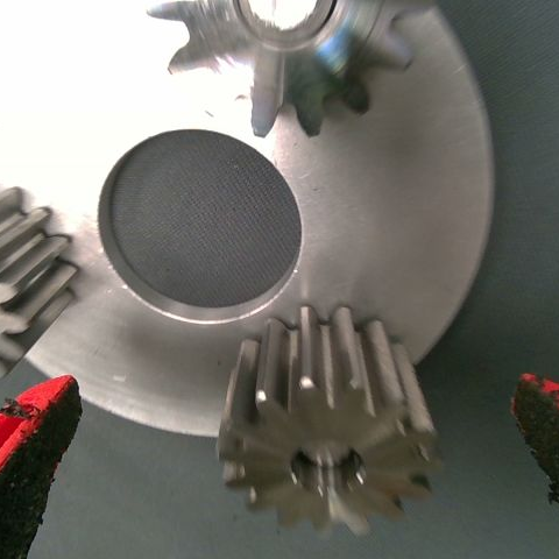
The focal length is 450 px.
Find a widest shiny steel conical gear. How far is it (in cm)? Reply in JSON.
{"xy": [328, 423], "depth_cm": 9.5}
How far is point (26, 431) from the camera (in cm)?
7.5
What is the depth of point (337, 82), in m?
0.072
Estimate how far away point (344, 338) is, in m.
0.108
